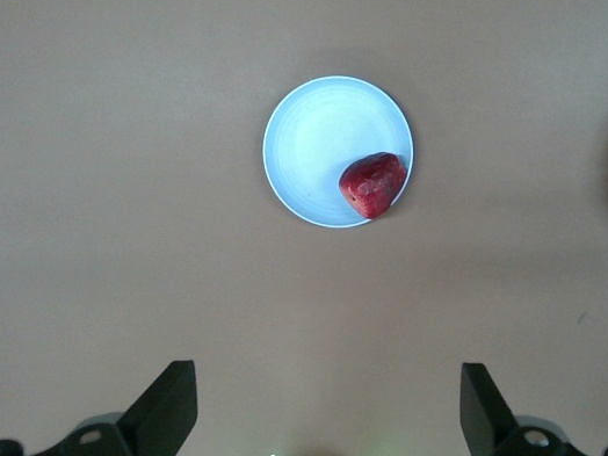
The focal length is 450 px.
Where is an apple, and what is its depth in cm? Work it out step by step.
Location: (373, 182)
Endpoints: (351, 205), (398, 158)
Span in the image = √((398 - 351)² + (205 - 158)²) = 66 px
True span ≈ 8.7 cm
Distance from the camera = focal length × true span / span in the image = 450 × 8.7 / 66 = 59.3 cm
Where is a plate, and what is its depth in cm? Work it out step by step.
Location: (319, 145)
Endpoints: (276, 195), (398, 107)
Span in the image = √((398 - 276)² + (195 - 107)²) = 150 px
True span ≈ 19.9 cm
Distance from the camera = focal length × true span / span in the image = 450 × 19.9 / 150 = 59.7 cm
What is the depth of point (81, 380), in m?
0.696
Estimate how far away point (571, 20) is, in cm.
56.7
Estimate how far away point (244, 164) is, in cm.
62.2
